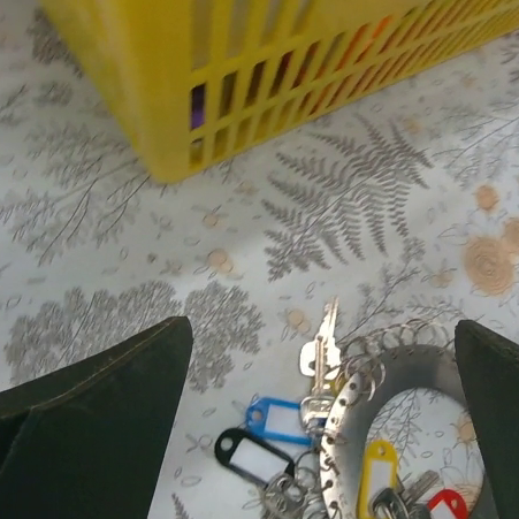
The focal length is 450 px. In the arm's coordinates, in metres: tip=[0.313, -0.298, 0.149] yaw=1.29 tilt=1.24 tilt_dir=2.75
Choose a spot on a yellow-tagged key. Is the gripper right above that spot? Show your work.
Yellow-tagged key: pixel (379, 458)
Going straight down, the gripper lands at: (252, 376)
Offset right in the picture ≈ 0.078 m
Offset up in the picture ≈ -0.045 m
Picture right, in the arm's axes = (cos(yaw), sin(yaw)) = (cos(1.29), sin(1.29)) = (0.277, 0.961)
Picture up, in the arm's axes = (-sin(yaw), cos(yaw)) = (-0.961, 0.277)
Move = offset right · picture right + offset up · picture up = 0.078 · (0.277, 0.961) + (-0.045) · (-0.961, 0.277) = (0.065, 0.062) m
Goal = tip + move = (0.313, -0.298) + (0.065, 0.062) = (0.378, -0.236) m
Distance to move = √(0.065² + 0.062²) = 0.090 m
Lined up (within 0.02 m)? 0.090 ≥ 0.02, so no
